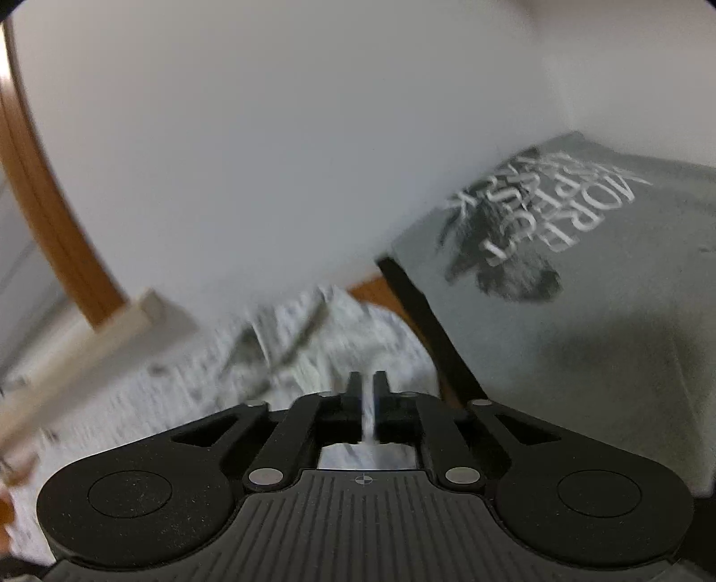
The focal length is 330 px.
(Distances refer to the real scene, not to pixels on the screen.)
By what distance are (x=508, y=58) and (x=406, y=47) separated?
0.131 meters

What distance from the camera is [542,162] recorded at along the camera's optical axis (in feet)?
0.927

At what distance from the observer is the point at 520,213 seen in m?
0.254

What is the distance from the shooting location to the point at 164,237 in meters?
0.301

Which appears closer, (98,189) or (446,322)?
(446,322)

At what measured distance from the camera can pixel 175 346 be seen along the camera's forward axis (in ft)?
1.168

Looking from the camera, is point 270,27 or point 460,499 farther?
point 270,27

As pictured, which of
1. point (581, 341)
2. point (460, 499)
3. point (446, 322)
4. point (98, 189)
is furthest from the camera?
point (98, 189)

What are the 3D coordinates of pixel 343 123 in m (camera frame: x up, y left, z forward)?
(0.174, 0.022, 0.299)

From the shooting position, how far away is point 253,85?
0.859 feet

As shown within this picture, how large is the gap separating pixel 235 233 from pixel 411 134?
8.24 inches

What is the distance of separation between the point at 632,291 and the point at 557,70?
34.5cm

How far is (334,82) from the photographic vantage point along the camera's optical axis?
0.915ft

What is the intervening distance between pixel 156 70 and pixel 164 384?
0.338 m

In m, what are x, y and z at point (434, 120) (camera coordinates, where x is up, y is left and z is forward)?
(0.190, -0.072, 0.316)

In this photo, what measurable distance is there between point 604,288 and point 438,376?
0.121 m

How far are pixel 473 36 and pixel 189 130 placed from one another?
1.057 ft

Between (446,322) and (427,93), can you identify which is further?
(427,93)

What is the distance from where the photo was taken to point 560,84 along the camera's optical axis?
313mm

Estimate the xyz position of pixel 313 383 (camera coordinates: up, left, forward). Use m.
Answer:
(-0.058, 0.036, 0.225)

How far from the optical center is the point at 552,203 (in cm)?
23.6

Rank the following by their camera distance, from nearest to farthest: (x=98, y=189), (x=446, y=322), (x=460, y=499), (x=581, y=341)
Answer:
1. (x=460, y=499)
2. (x=581, y=341)
3. (x=446, y=322)
4. (x=98, y=189)

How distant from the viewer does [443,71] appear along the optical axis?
0.293m
